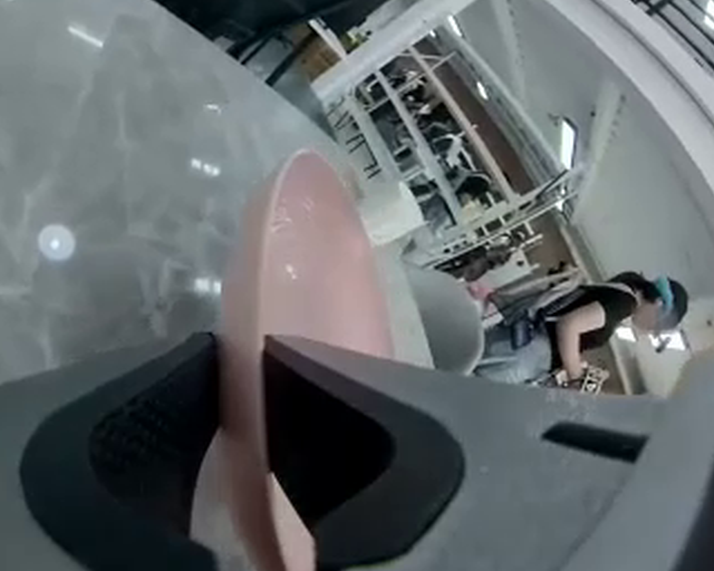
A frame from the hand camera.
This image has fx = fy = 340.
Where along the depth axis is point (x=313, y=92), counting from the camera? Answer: Measured from the camera, point (x=313, y=92) is 326.7 cm away.
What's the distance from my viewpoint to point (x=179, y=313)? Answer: Judging by eye, point (x=179, y=313) is 21.7 cm from the camera.
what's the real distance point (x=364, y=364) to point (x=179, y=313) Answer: Straight-line distance, point (x=364, y=364) to point (x=179, y=313): 17.0 cm.
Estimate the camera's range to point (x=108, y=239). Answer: In camera coordinates, point (x=108, y=239) has a depth of 17.5 cm.
